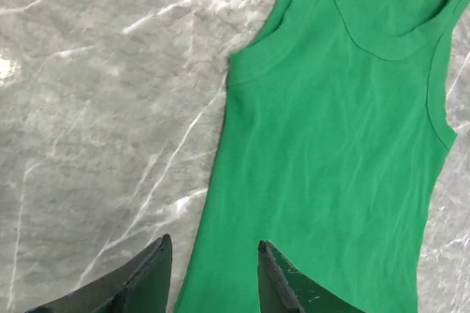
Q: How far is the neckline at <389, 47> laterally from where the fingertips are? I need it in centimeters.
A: Around 17.3 cm right.
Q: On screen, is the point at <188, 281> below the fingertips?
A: Yes.
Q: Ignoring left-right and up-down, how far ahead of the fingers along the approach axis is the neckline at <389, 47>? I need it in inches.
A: 11.6 in more.
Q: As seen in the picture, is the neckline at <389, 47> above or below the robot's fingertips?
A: In the picture, the neckline at <389, 47> is above the robot's fingertips.
